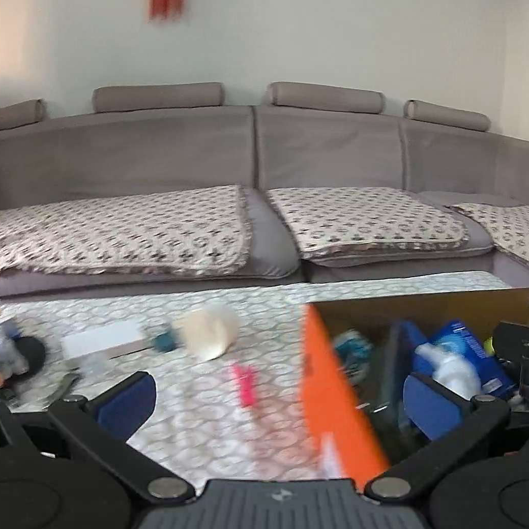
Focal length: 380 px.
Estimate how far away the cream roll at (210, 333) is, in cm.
41.7
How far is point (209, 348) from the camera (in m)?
0.415
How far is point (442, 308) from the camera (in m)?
0.350
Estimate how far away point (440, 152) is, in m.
1.759
